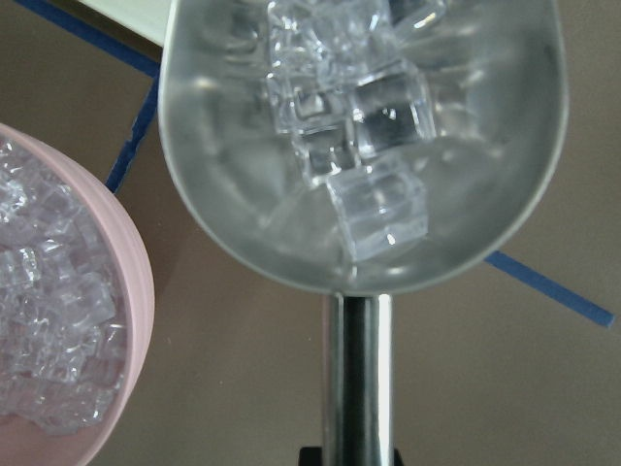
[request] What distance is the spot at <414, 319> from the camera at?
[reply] 12 in
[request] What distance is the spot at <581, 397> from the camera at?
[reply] 12 in
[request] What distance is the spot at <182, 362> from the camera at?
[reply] 12 in
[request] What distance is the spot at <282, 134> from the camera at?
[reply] 6 in
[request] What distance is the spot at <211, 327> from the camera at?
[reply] 12 in
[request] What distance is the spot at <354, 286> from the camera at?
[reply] 5 in
